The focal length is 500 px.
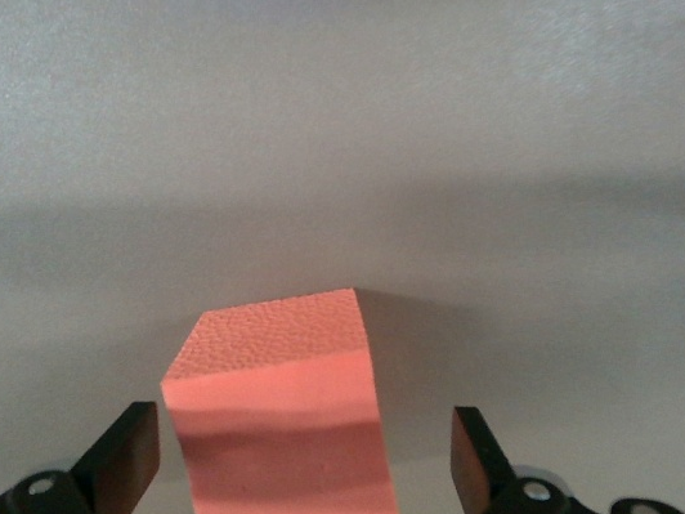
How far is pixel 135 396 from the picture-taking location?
199 millimetres

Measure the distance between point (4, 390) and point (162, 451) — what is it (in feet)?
0.22

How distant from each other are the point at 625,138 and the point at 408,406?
13.2cm

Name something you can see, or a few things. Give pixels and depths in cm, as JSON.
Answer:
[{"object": "orange block", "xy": [283, 423], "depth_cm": 13.8}]

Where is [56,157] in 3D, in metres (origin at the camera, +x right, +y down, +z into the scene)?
(-0.103, -0.035, 0.175)

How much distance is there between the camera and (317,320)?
0.16 meters

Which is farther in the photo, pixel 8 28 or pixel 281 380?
pixel 8 28

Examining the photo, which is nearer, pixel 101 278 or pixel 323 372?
pixel 323 372

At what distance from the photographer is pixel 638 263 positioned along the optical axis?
19.4 cm

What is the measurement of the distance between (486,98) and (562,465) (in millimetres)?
157

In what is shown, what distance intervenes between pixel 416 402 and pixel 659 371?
0.332ft

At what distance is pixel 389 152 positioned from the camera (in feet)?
0.59

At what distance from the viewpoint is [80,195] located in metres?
0.18

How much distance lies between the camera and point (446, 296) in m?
0.20

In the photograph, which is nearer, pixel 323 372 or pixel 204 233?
pixel 323 372

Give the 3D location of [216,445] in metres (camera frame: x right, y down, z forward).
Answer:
(-0.035, 0.052, 0.138)

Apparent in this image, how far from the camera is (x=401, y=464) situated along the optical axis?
0.21 meters

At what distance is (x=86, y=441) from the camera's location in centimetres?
20.3
